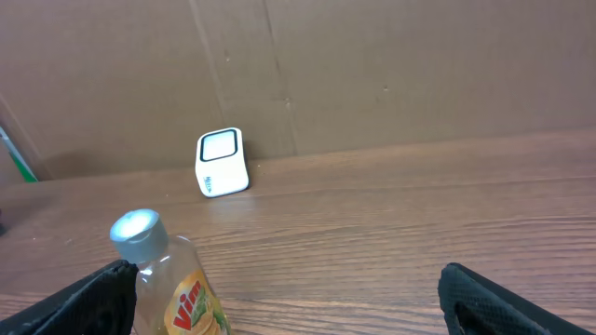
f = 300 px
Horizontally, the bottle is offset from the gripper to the left.
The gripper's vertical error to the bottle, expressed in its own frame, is 104 millimeters down.
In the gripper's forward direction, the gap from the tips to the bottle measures 76 millimeters.
